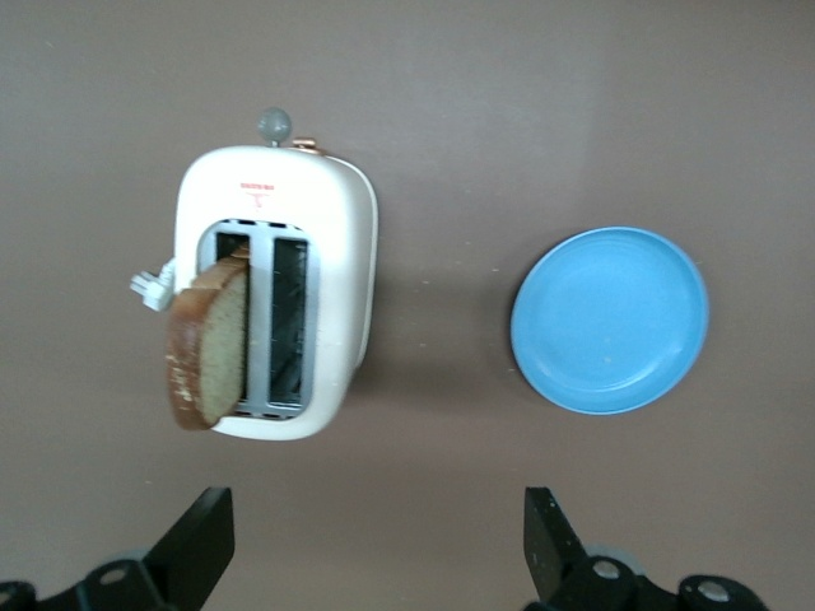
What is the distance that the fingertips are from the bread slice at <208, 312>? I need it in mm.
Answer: 186
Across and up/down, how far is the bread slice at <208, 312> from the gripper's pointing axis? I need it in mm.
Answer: 114 to the left; 49 up
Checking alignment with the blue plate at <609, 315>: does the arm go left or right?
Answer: right
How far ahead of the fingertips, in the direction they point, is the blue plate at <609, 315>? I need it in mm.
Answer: 358
